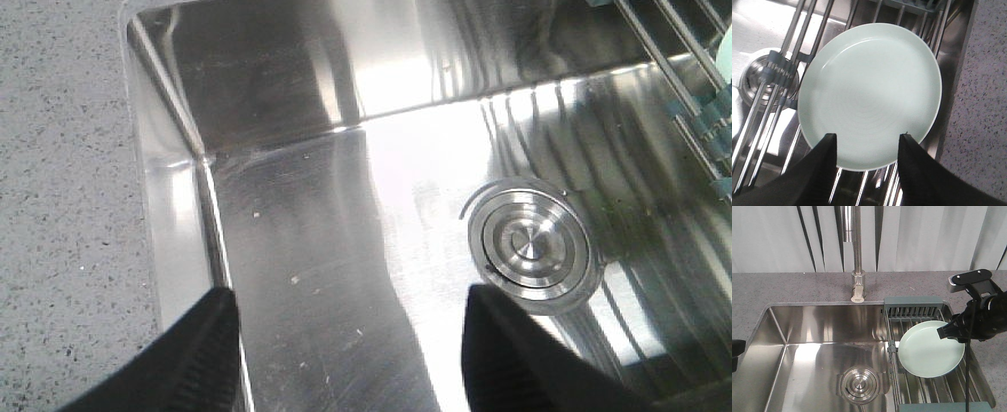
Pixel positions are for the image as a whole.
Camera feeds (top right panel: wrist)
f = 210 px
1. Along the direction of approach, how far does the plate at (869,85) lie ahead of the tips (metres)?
0.153 metres
